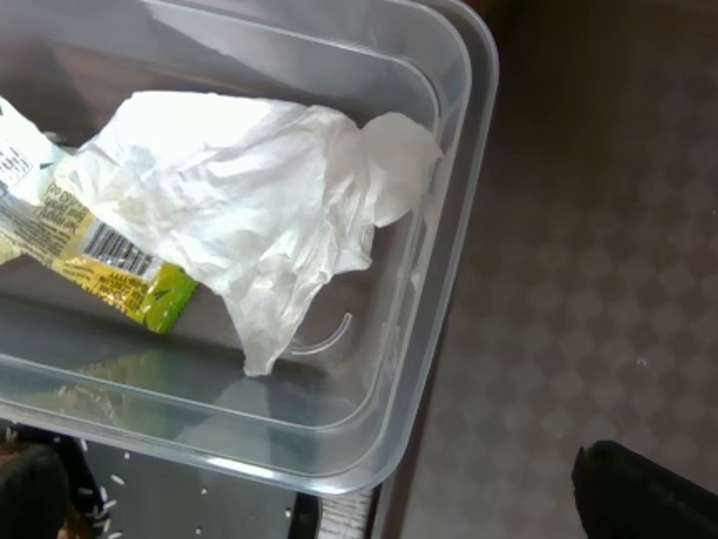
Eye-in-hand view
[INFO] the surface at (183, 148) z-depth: 8.4 inches
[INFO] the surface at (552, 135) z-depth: 9.2 inches
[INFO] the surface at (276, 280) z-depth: 8.1 inches
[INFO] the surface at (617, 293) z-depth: 9.2 inches
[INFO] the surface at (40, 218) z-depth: 8.1 inches
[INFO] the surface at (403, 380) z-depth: 5.4 inches
